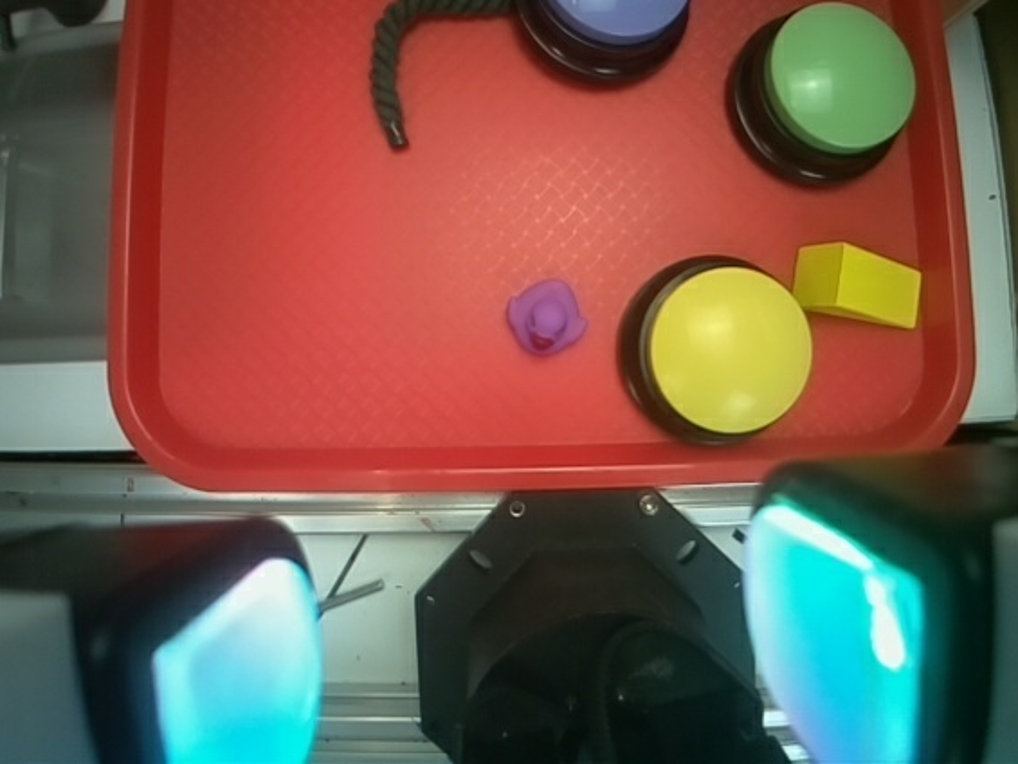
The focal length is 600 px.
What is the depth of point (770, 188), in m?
0.29
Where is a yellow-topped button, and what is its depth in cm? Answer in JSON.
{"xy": [723, 350], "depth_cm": 24.6}
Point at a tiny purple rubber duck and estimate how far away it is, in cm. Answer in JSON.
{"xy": [546, 318], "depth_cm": 25.5}
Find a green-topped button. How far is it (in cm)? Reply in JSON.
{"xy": [827, 85], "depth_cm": 25.9}
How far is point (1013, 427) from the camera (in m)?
0.30
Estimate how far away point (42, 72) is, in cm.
28.9
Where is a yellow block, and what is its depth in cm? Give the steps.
Pixel: (860, 283)
Edges: (797, 272), (919, 294)
Size in the image = sqrt((919 - 797)^2 + (294 - 272)^2) = 124 px
Physical size: about 6.0 cm
Depth = focal length * physical size / size in the image = 600 * 6.0 / 124 = 29.0 cm
